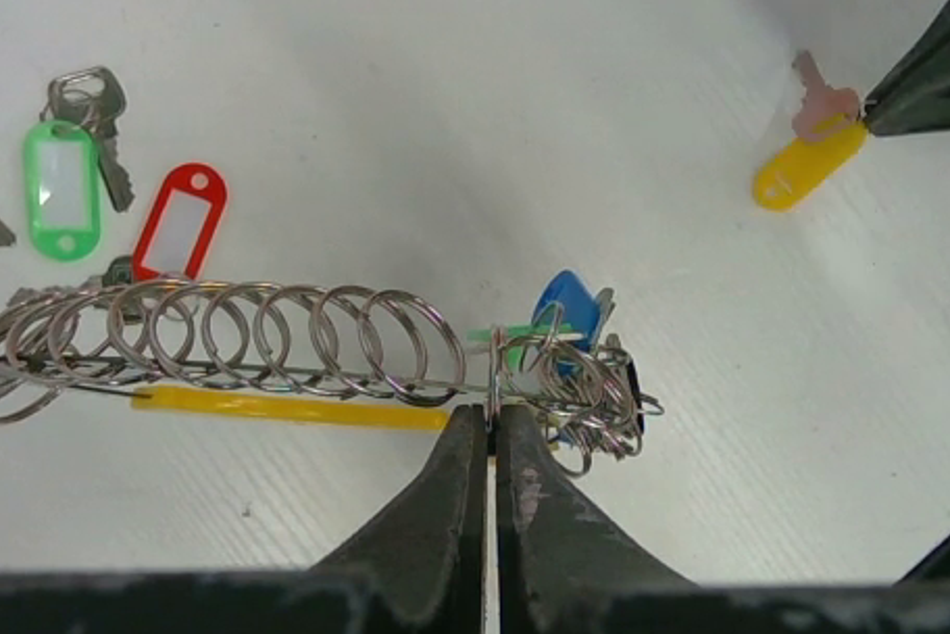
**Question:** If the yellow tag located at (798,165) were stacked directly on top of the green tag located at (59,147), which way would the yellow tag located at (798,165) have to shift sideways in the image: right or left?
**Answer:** left

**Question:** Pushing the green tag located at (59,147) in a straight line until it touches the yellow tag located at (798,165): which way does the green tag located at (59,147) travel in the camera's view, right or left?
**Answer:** right

